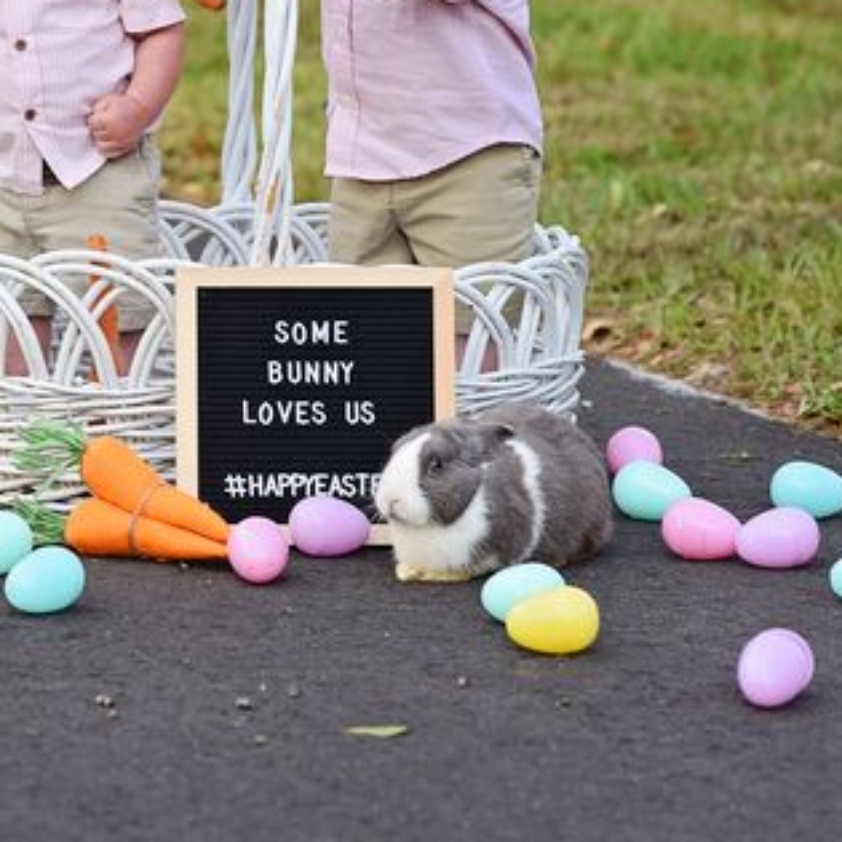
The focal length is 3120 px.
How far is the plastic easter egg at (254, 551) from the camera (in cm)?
419.1
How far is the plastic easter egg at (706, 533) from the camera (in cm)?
433.6
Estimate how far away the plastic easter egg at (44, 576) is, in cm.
402.7
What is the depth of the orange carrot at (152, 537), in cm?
430.5
